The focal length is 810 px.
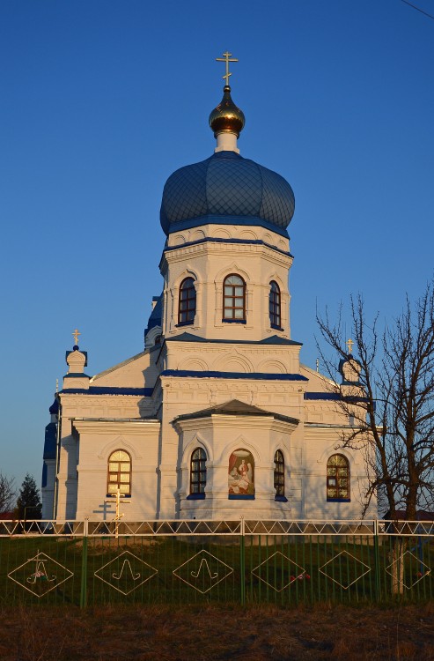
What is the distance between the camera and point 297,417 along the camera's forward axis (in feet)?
70.8

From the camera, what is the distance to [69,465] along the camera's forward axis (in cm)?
2422

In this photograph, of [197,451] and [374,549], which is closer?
[374,549]

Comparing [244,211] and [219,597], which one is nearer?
[219,597]

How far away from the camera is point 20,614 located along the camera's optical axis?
1004 centimetres

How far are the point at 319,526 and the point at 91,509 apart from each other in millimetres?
6113

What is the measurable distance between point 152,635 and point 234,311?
47.6ft

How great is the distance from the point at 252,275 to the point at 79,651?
15.7 m

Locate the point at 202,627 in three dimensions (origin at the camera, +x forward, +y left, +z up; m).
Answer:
(9.52, 0.18, -3.50)

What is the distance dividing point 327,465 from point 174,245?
25.4 ft

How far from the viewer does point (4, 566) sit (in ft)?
49.5

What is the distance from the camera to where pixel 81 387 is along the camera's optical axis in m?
24.4

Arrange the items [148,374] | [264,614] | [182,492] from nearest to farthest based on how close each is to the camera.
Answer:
[264,614] → [182,492] → [148,374]

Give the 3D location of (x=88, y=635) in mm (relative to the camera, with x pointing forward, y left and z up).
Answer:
(9102, 1451, -3433)

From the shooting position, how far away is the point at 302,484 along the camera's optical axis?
21.5 meters

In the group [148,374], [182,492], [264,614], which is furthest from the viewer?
[148,374]

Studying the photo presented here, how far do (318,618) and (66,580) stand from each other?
3913 millimetres

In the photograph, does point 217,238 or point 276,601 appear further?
point 217,238

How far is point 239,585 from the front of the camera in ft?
40.6

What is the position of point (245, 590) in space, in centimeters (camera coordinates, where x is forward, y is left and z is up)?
(1158, -40, -372)

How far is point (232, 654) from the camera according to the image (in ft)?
27.1

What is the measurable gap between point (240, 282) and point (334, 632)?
47.9 feet

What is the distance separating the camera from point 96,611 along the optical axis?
10.4m
